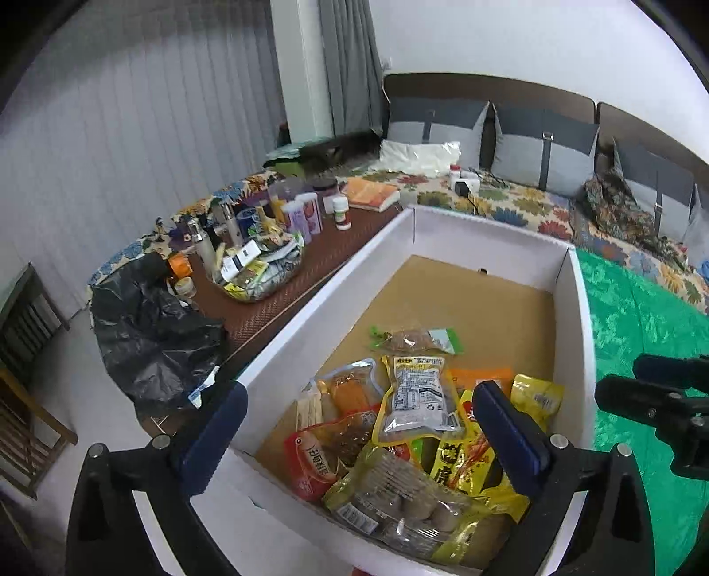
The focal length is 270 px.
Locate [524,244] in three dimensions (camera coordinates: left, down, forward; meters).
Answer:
(-0.282, -0.099, 0.392)

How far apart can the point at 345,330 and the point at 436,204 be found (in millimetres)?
745

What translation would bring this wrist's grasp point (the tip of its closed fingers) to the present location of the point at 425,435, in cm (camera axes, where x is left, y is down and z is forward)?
(-6.1, 8.4, 9.0)

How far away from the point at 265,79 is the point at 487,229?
320.4 centimetres

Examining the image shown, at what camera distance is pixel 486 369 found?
0.311 metres

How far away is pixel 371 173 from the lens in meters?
1.248

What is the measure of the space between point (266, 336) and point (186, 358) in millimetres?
171

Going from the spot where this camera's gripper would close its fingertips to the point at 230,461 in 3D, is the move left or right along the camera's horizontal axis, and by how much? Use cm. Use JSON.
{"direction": "left", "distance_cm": 9.9}

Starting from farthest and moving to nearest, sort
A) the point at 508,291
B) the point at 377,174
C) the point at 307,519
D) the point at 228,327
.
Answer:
the point at 377,174, the point at 228,327, the point at 508,291, the point at 307,519

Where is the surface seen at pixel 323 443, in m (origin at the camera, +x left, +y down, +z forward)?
(0.033, 0.134, 0.236)

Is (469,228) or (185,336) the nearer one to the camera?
(185,336)

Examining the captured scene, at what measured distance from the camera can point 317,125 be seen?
1.437 meters

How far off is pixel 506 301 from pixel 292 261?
1.488ft

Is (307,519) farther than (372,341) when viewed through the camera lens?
No

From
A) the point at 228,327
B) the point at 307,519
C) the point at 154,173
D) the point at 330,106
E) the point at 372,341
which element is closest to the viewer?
the point at 307,519

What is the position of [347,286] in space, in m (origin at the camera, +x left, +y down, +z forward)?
(0.013, -0.021, 0.344)

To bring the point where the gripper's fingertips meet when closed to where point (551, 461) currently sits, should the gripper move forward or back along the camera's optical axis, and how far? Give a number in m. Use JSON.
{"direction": "back", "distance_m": 0.075}

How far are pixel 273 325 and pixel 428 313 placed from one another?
30.0 centimetres

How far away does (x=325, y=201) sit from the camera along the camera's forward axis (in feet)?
2.614

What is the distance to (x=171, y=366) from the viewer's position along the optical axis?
346 millimetres

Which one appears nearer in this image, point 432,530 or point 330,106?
point 432,530

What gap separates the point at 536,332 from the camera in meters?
0.342

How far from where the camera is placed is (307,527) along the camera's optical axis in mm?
134

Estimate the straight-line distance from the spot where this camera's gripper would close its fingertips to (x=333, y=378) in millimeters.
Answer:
193

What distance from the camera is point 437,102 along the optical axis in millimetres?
1147

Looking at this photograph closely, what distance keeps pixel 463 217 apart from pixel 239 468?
1.549 ft

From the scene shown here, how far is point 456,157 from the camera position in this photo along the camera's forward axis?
1.135 meters
